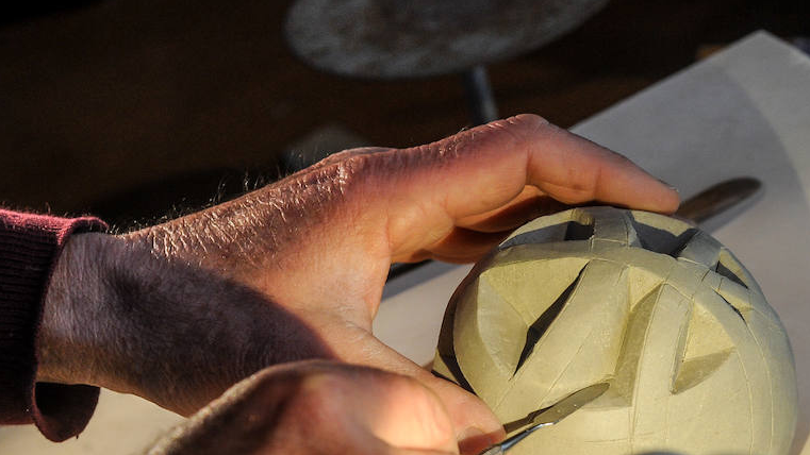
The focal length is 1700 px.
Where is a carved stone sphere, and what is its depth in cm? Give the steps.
Pixel: (628, 342)
Opposite edges: (435, 369), (789, 351)
Span in the image = √((789 - 435)² + (369 - 351)²) = 354 px
Actual span ≈ 11.5 cm
Distance from the camera = focal length · actual span / span in the image = 1700 · 11.5 / 354 = 55.2 cm
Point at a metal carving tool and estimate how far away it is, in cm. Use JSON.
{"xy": [542, 421], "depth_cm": 53.2}
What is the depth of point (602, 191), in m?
0.611
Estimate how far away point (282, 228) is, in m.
0.580
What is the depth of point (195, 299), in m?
0.569
